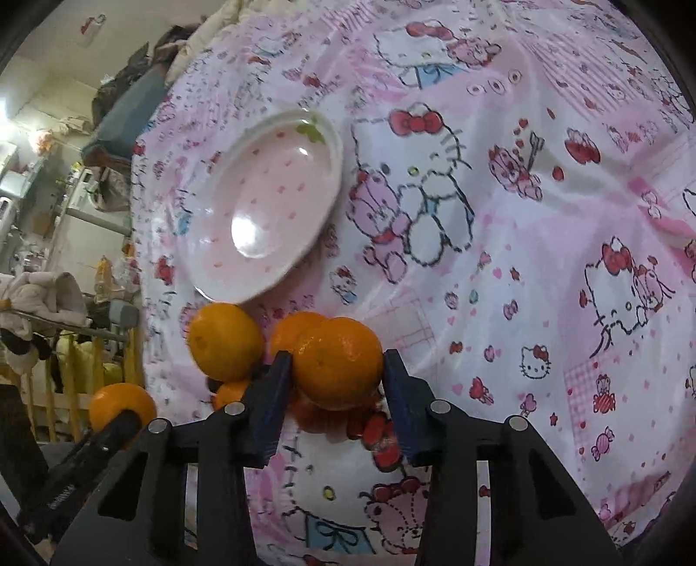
Question: How wide do my fingers need to spread to hold the small glossy mandarin at (337, 364)?
Answer: Side to side, the width of the small glossy mandarin at (337, 364) is about 3.8 centimeters.

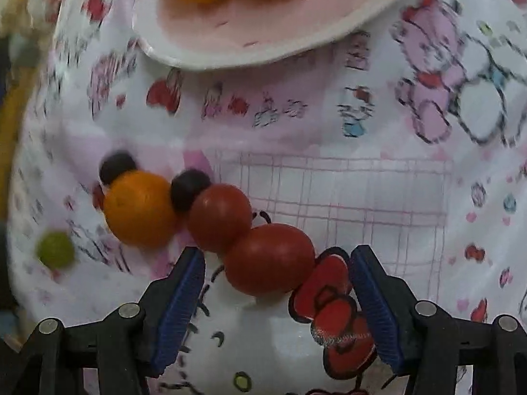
Question: How wide do my fingers need to spread to hold the red tomato at (269, 260)?
Answer: Side to side, the width of the red tomato at (269, 260) is about 3.9 centimeters.

